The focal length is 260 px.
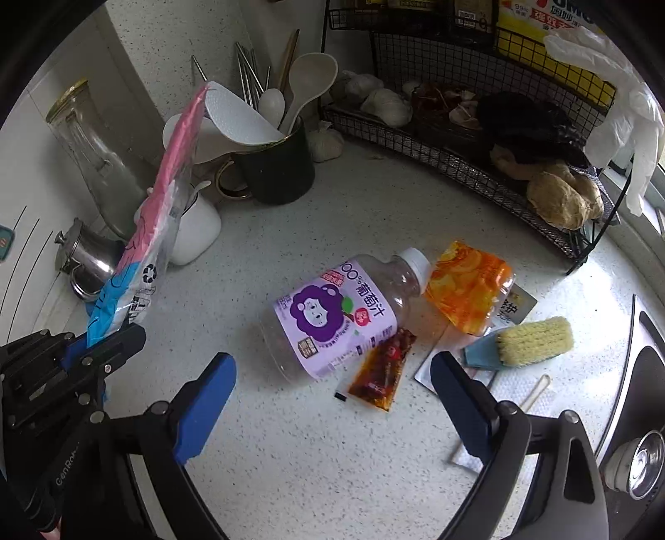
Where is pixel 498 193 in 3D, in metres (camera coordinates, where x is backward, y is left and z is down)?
(-0.221, -0.176, -0.097)

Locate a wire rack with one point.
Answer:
(478, 137)

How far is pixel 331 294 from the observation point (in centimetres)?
17.4

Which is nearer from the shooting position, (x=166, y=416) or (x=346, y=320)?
(x=166, y=416)

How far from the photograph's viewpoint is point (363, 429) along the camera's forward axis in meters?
0.17

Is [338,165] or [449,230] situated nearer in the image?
[449,230]

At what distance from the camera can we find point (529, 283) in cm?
20.6

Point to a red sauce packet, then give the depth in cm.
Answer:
[382, 370], 18.7 cm

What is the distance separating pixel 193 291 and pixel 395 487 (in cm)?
27.7

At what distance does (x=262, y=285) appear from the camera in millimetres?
245

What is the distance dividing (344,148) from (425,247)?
0.20 meters

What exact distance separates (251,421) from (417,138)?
0.33m

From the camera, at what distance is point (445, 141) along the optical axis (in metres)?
0.23

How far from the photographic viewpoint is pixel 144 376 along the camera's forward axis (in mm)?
215

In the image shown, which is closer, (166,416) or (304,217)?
(166,416)

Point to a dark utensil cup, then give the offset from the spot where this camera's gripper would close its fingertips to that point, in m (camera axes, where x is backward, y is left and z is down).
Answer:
[279, 166], offset (-0.120, 0.061, -0.163)

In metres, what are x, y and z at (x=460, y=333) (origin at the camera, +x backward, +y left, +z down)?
(-0.192, -0.105, 0.042)

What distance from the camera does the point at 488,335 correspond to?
178 millimetres

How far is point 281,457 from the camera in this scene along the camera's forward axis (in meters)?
0.17

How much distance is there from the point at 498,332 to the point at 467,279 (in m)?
0.06

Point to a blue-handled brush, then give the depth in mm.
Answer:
(524, 341), 157 mm

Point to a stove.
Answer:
(640, 416)

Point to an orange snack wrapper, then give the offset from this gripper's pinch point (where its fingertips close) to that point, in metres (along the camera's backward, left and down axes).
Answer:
(470, 286), offset (-0.026, -0.091, -0.034)
